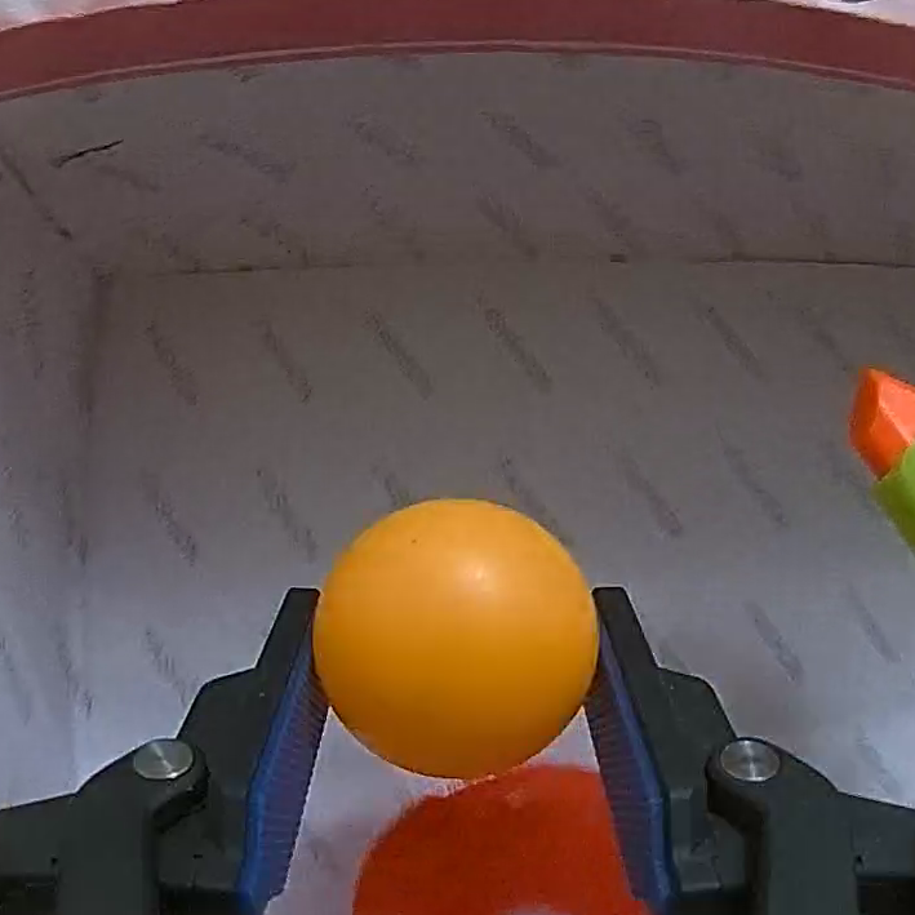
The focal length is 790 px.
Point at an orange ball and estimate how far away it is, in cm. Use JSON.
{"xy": [452, 623], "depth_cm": 9.2}
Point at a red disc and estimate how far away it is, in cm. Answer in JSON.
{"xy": [502, 857], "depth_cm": 13.2}
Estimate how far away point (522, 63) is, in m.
0.123
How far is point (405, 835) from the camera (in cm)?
13.6
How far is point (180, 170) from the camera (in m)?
0.146
